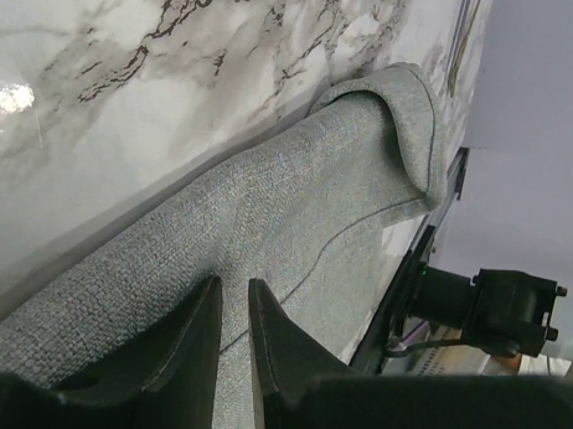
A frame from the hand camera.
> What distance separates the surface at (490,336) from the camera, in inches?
Approximately 20.3 in.
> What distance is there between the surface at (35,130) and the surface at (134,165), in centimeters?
~2.8 cm
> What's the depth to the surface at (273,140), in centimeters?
About 15.9 cm.
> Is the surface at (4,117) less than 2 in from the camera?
no
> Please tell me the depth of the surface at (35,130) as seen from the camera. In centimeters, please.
I'd estimate 8.3 cm.
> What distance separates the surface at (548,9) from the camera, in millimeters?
Looks like 637 mm.
